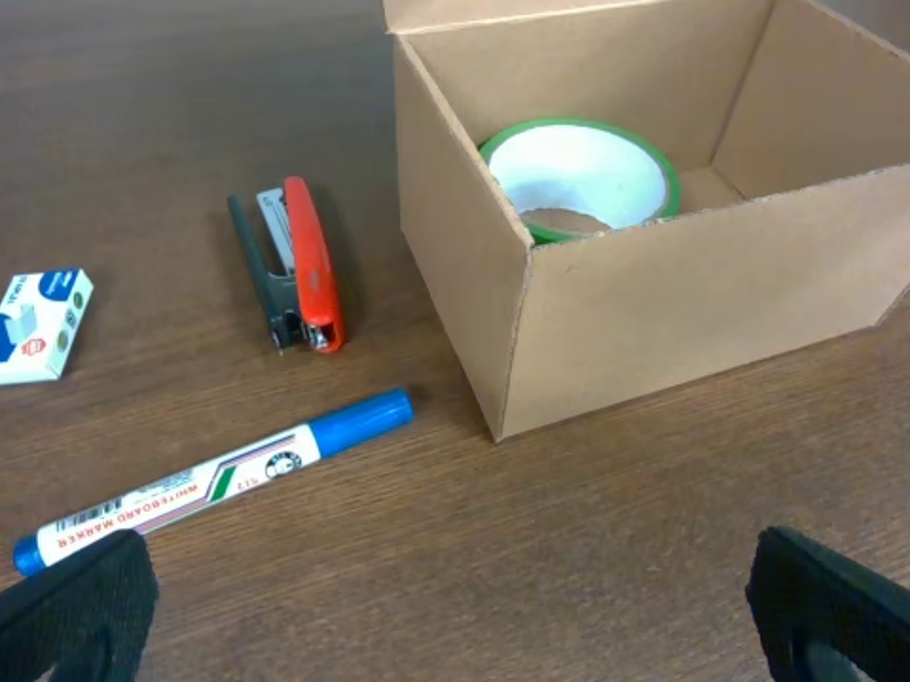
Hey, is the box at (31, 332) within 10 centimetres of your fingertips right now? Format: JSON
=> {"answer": false}
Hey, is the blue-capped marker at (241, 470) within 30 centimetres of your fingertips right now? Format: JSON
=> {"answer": true}
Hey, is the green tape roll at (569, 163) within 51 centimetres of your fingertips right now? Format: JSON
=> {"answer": true}
